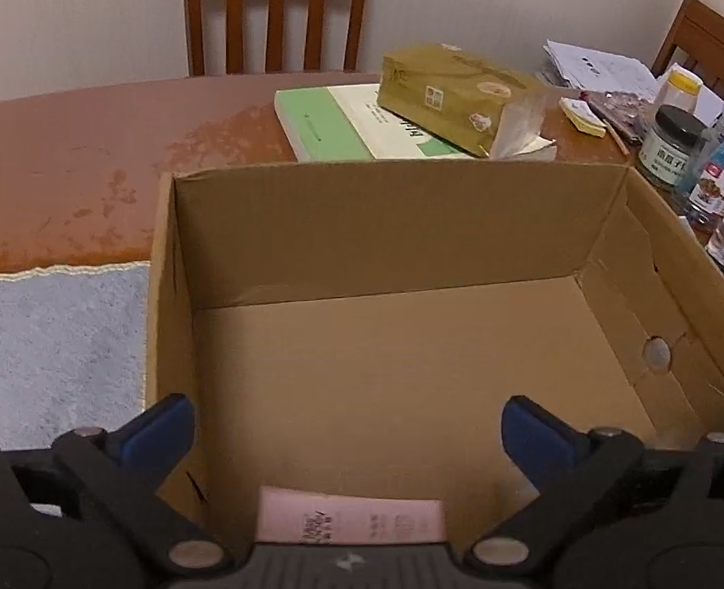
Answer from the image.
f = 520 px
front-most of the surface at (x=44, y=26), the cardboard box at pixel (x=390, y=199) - the cardboard box at pixel (x=390, y=199)
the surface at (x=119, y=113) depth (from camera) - 463 mm
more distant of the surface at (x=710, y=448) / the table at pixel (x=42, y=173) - the table at pixel (x=42, y=173)
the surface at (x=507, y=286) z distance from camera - 357 mm
